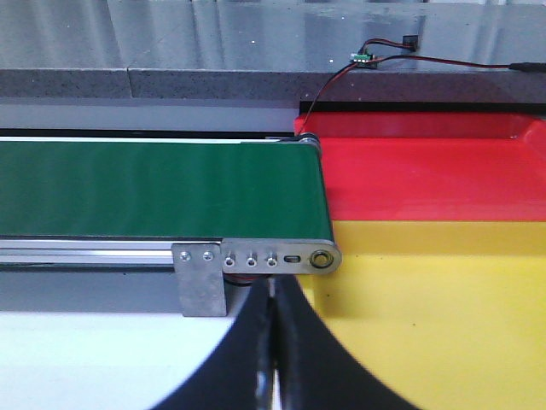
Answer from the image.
Splitting the image down the middle, would the left piece hold more or less of the red tray at (395, 166) than the right piece?
Answer: less
If this photo were printed on thin paper, held up to a light and viewed from the back, on which side would the yellow tray at (435, 303) be: left or right?
Answer: left
